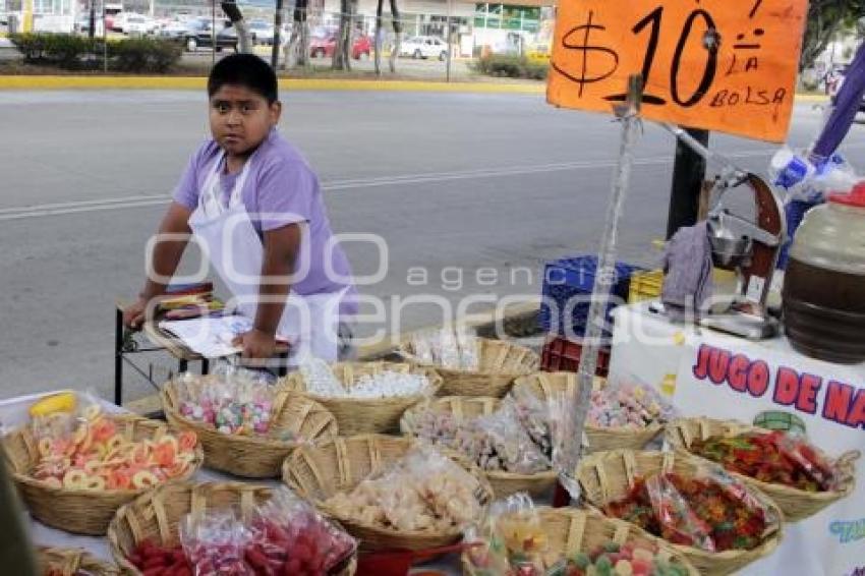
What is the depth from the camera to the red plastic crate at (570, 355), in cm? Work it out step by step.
Opposite edges: (541, 353), (609, 359)
Actual size parallel to the image plane ≈ 27.2 cm
Size in the image = √((609 − 541)² + (359 − 353)²) = 68 px
Focal length ≈ 920 px
Distance from the camera = focal length × actual size / size in the image = 920 × 27.2 / 68 = 368.0 cm
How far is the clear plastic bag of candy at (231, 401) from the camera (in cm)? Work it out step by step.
Opposite edges: (179, 398), (272, 409)
Actual size parallel to the image plane ≈ 24.7 cm
Size in the image = √((272 − 179)² + (409 − 398)²) = 94 px
Distance from the camera = focal length × actual size / size in the image = 920 × 24.7 / 94 = 241.7 cm
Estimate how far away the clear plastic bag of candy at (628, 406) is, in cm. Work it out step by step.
Opposite edges: (589, 408), (670, 413)
Actual size parallel to the image plane ≈ 24.7 cm
Size in the image = √((670 − 589)² + (413 − 408)²) = 81 px
Distance from the camera = focal length × actual size / size in the image = 920 × 24.7 / 81 = 280.5 cm
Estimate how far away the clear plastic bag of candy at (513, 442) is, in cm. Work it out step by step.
Opposite edges: (478, 457), (549, 457)
Actual size parallel to the image plane ≈ 18.3 cm
Size in the image = 549 − 478 = 71 px
Distance from the camera = focal length × actual size / size in the image = 920 × 18.3 / 71 = 237.1 cm
